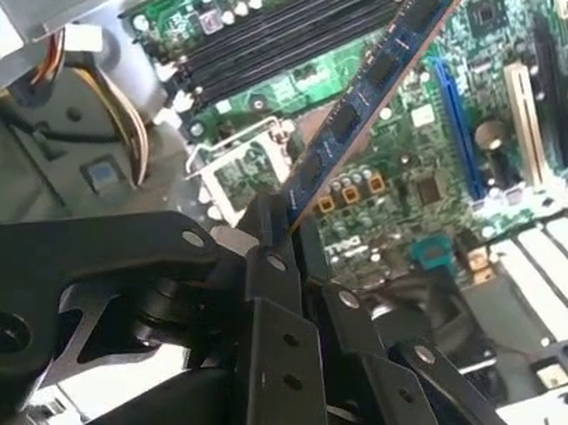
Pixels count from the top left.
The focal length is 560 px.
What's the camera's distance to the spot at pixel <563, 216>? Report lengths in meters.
0.410 m

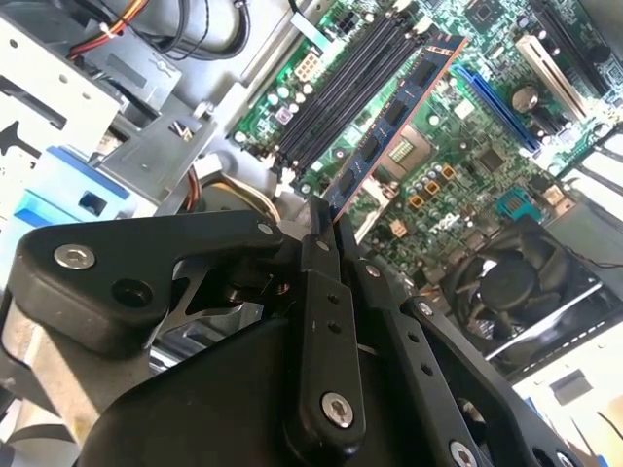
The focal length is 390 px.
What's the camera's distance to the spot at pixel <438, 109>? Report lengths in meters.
0.313 m

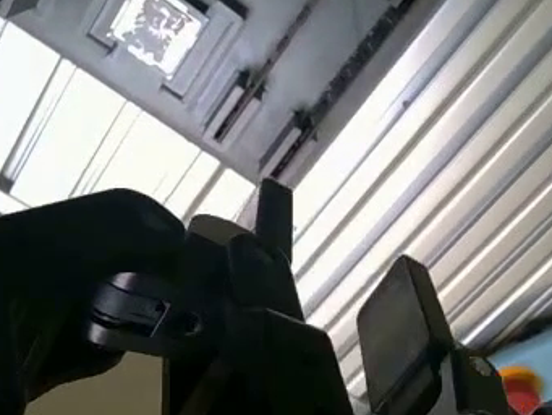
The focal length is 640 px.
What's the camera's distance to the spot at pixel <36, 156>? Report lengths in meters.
0.381 m

